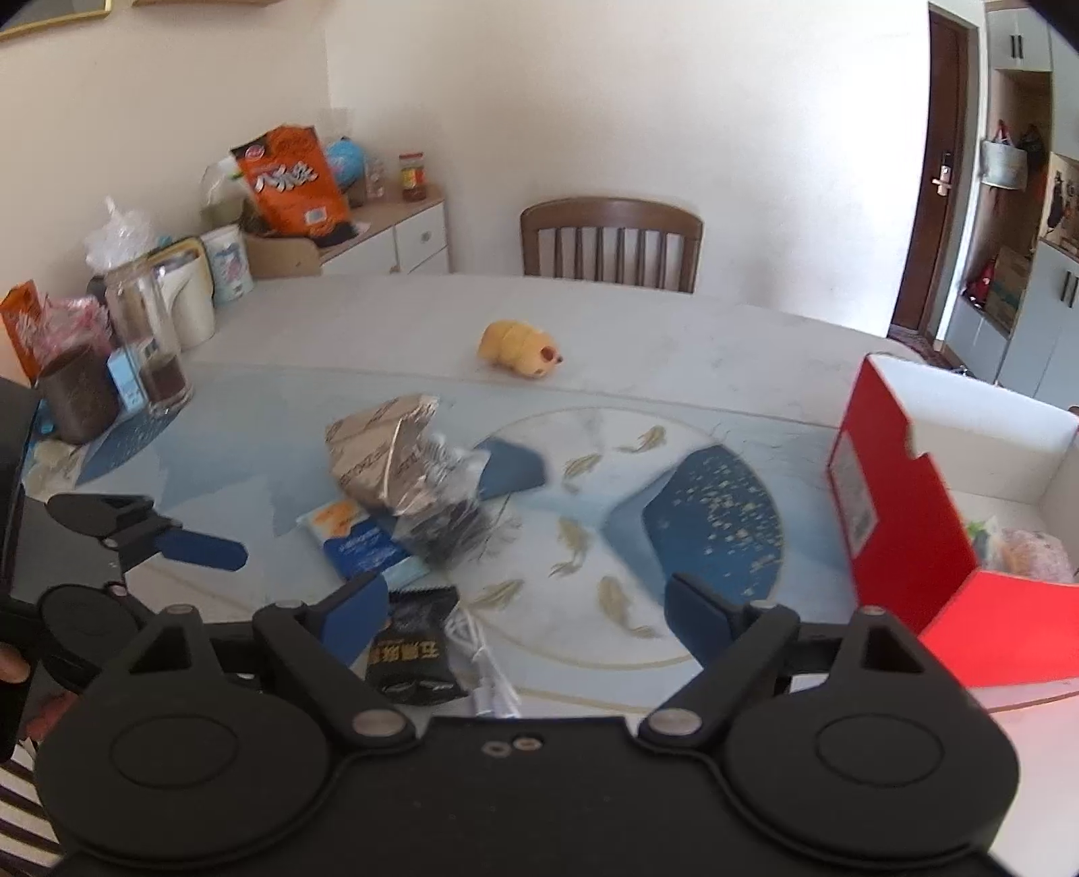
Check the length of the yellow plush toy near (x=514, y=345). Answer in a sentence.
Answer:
The span of the yellow plush toy near (x=514, y=345) along its longest direction is 7.8 centimetres.
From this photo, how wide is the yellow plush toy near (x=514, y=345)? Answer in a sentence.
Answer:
The physical width of the yellow plush toy near (x=514, y=345) comes out to 4.5 centimetres.
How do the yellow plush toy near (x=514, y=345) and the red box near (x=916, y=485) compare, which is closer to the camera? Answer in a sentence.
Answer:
Of the yellow plush toy near (x=514, y=345) and the red box near (x=916, y=485), nearest the camera position is the red box.
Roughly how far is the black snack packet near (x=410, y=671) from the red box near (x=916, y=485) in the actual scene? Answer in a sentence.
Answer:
The direct distance between the black snack packet near (x=410, y=671) and the red box near (x=916, y=485) works out to 28.5 centimetres.
